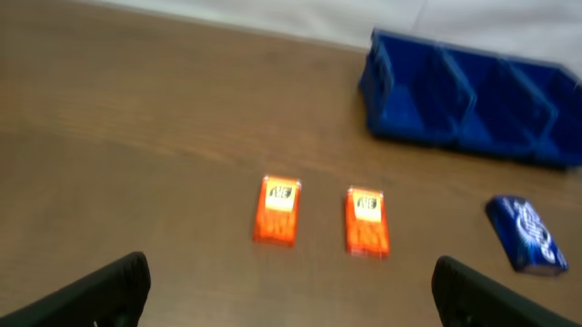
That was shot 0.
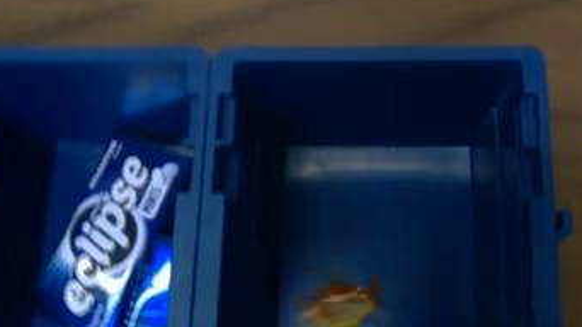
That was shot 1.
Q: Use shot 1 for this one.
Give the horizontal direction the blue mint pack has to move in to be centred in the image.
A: Right
